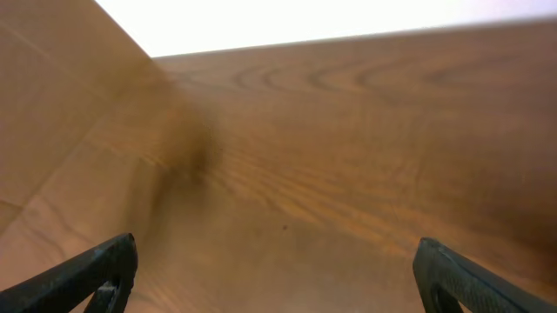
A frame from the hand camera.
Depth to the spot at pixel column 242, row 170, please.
45.4 centimetres
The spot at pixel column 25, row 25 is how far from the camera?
71.2 centimetres
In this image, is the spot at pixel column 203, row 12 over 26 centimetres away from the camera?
Yep
